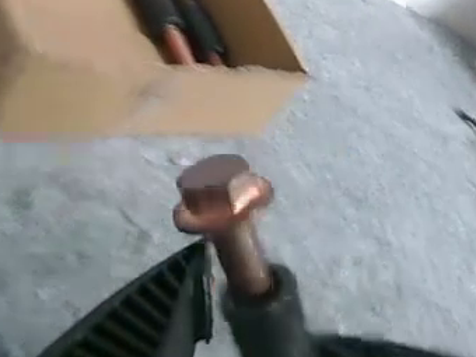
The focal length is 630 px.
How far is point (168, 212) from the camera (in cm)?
27.3
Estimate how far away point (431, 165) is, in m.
0.44
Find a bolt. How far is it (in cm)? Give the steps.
Pixel: (223, 192)
Endpoints: (175, 223), (253, 224)
Size in the image = √((253 − 175)² + (224 − 223)²) = 78 px
True size ≈ 1.5 cm
Distance from the camera = focal length × true size ÷ size in the image = 630 × 1.5 ÷ 78 = 12.1 cm
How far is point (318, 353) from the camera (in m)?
0.15
